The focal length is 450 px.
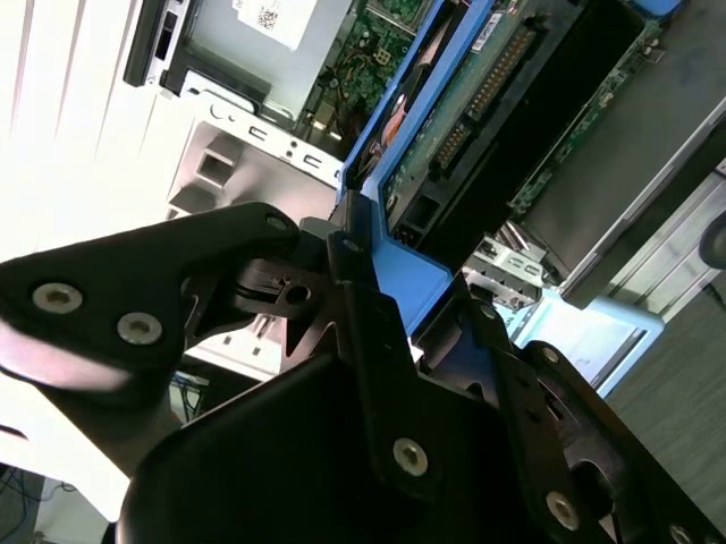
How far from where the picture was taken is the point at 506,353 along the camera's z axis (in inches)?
4.37

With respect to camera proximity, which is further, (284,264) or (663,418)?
(663,418)

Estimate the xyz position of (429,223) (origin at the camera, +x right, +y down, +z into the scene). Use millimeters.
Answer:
(21, -14, 139)

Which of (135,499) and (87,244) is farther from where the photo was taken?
(87,244)

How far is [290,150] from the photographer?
28.5 cm

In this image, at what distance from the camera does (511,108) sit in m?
0.123

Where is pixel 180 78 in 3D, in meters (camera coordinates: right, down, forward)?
(-0.108, -0.114, 0.265)

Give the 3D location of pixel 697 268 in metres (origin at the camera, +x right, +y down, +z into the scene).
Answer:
(0.405, -0.002, 0.536)

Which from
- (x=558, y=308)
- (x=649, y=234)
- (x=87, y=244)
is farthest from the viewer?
(x=558, y=308)

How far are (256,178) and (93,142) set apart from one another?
166 millimetres

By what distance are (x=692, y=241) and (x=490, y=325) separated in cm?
53.3

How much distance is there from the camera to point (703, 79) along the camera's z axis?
332 millimetres

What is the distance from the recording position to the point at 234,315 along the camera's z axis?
0.104m

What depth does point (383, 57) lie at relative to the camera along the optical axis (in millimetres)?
389

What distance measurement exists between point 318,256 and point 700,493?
9.165ft

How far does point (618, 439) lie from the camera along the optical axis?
0.096 m

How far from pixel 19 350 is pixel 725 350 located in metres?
2.175

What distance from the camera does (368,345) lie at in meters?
0.081

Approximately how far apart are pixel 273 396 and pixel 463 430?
0.116 ft

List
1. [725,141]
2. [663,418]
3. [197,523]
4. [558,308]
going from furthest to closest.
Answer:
[663,418]
[558,308]
[725,141]
[197,523]

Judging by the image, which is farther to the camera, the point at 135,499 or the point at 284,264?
the point at 284,264

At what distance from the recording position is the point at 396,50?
0.396 meters
